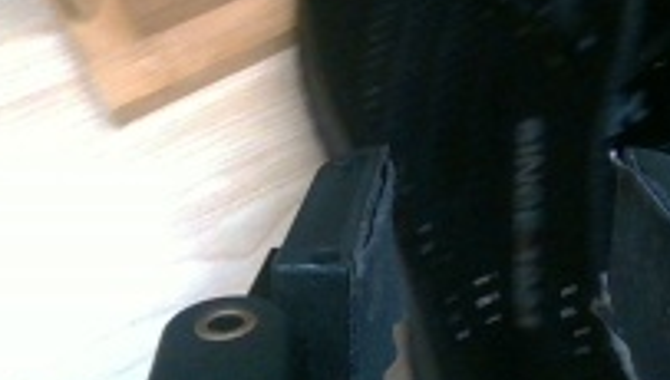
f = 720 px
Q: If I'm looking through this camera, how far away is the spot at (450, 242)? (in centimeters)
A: 16.0
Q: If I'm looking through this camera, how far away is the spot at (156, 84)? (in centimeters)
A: 24.1
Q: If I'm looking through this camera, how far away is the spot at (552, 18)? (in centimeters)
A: 12.4
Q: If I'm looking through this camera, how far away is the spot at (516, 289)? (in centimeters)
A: 14.2
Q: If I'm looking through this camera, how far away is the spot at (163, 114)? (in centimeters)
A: 24.8
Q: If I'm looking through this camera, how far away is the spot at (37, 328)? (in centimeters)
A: 22.0
